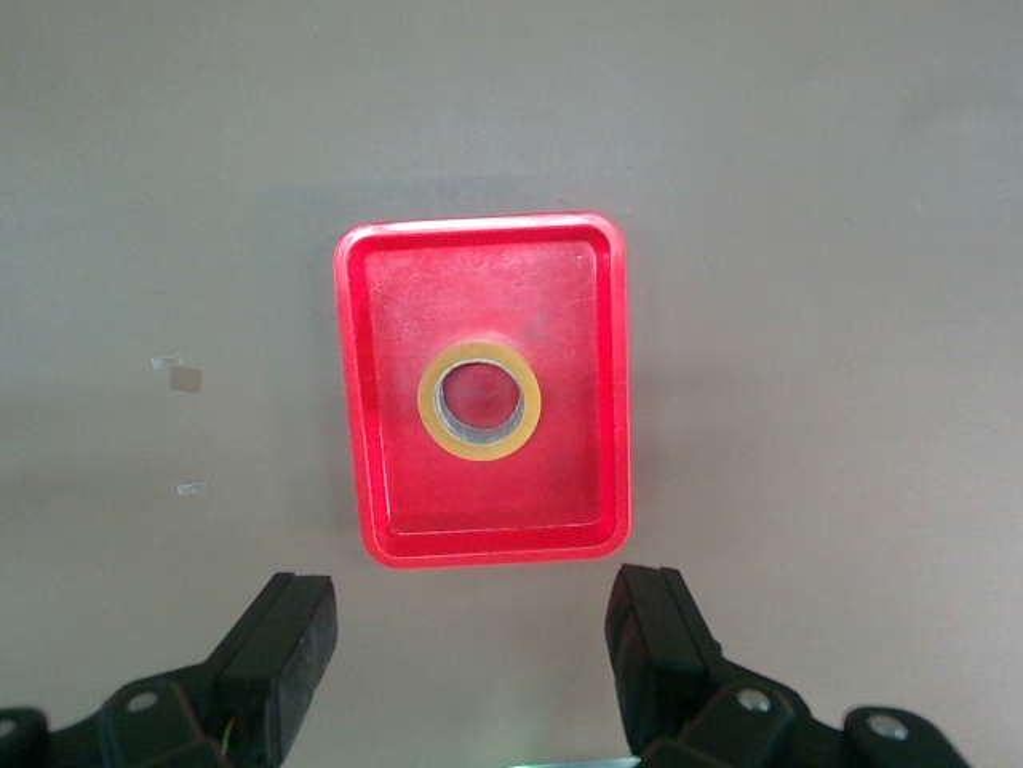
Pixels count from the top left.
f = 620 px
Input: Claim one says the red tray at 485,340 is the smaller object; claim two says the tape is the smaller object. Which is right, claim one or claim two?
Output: claim two
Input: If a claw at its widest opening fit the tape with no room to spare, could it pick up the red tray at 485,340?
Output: no
